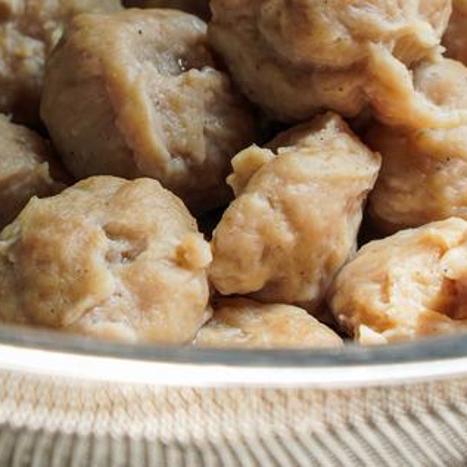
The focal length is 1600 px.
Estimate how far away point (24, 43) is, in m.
0.266
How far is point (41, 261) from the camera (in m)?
0.218
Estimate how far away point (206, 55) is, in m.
0.253
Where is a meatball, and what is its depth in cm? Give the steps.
Location: (333, 30)
Endpoints: (209, 24), (439, 39)
Span in the image = sqrt((439 - 209)^2 + (39 - 24)^2) = 230 px
True span ≈ 3.4 cm
Depth = focal length * true span / span in the image = 1600 * 3.4 / 230 = 23.7 cm
